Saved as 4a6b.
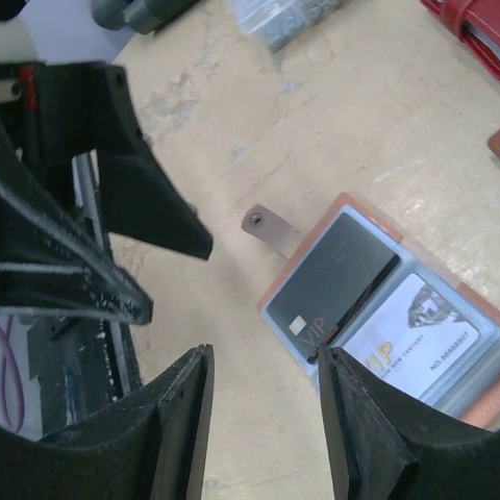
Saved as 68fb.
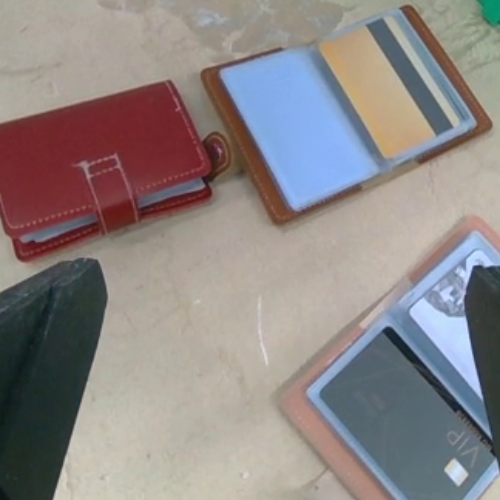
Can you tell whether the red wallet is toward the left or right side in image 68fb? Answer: left
